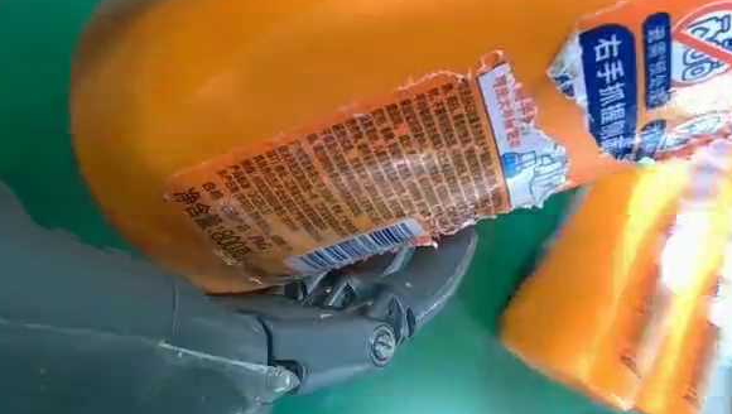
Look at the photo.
(1) does point (554, 393) sit closer to the lens than point (549, 217) does
Return a boolean.
Solution: False
(2) closer one? point (51, 104) / point (607, 390)
Solution: In the depth comparison of point (51, 104) and point (607, 390), the closer one is point (51, 104).
(3) Is the gap between the camera and point (57, 61) smaller than 4 inches? Return a boolean.
Solution: False
(4) How far is it from point (549, 217) over to point (57, 61)? [inches] Round it.
Solution: The real-world distance between point (549, 217) and point (57, 61) is approximately 11 inches.
(5) Point (70, 171): more than 3.1 inches from the lens or not? Return a boolean.
Solution: True
(6) i need the depth for point (48, 125)
[inches] Round it.
Solution: From the lens, point (48, 125) is about 6 inches away.
(7) Length of the straight line joining point (48, 125) and point (607, 390)? [inches] Round it.
Solution: The distance of point (48, 125) from point (607, 390) is about 11 inches.
